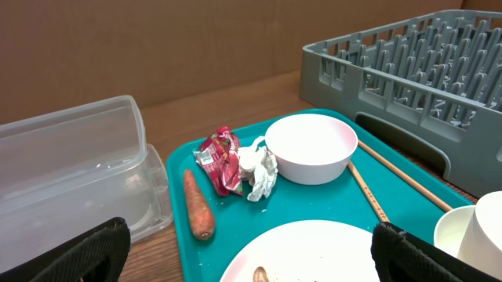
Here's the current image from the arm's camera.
what move, relative to the hand itself, reaches the plate at 309,251
Report lengths in inches. Number only. Use signs: + is right and up and forward. -> (2.2, -5.2, 4.1)
How far do the arm's fingertips sit from the thin chopstick at 440,203? Report lengths in inches. Number only. -> 11.3
if the hand moves 5 inches straight ahead, does it still fall short of the red wrapper
True or false? -> True.
Tell me whether the red wrapper is left or right of the end effector. -> left
Determine the axial distance between the fingertips and the teal tray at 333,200. Report lengths in inches. Number only. -> 6.8
teleop check: sideways distance from claw to the teal tray? Report lengths in inches. Number only. Count right as positive. -> 3.9
